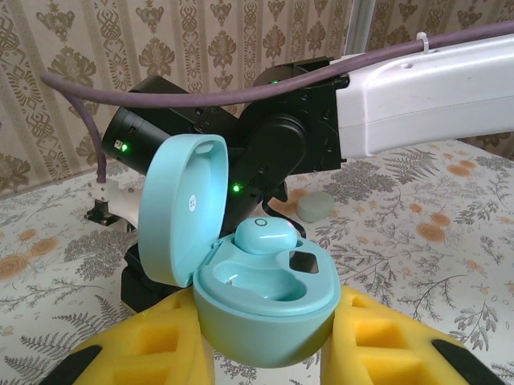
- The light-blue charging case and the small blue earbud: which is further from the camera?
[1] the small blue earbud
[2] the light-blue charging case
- 1
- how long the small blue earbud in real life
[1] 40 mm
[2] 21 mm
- 2
